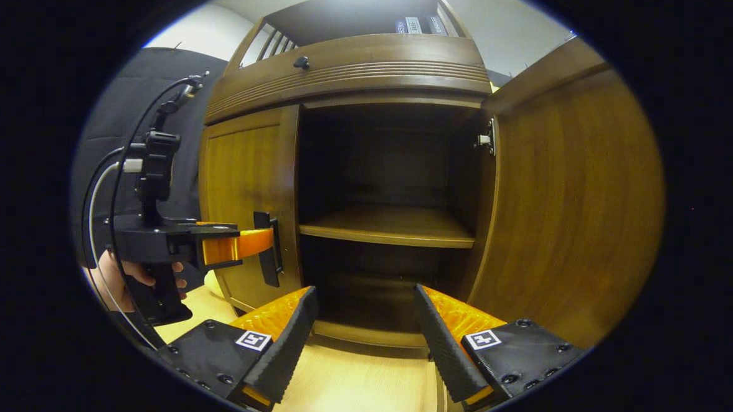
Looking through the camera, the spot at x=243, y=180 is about 29 cm away.
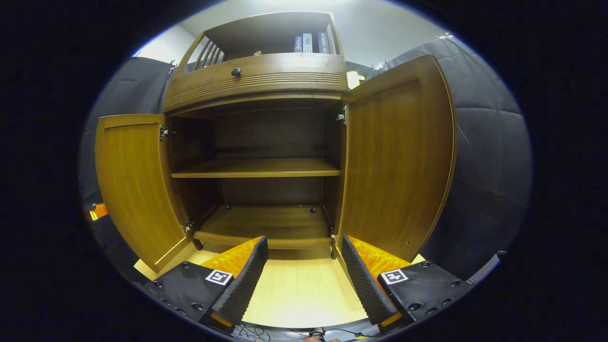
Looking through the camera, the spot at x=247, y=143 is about 63 cm away.
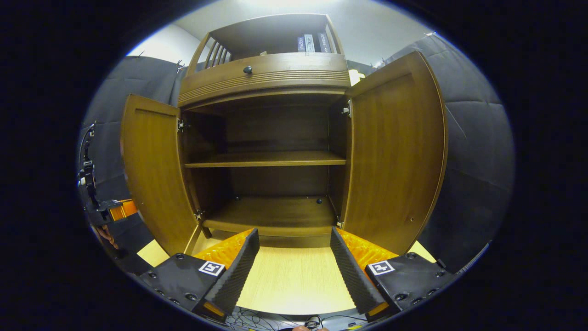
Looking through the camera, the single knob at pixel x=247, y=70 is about 29 cm away.
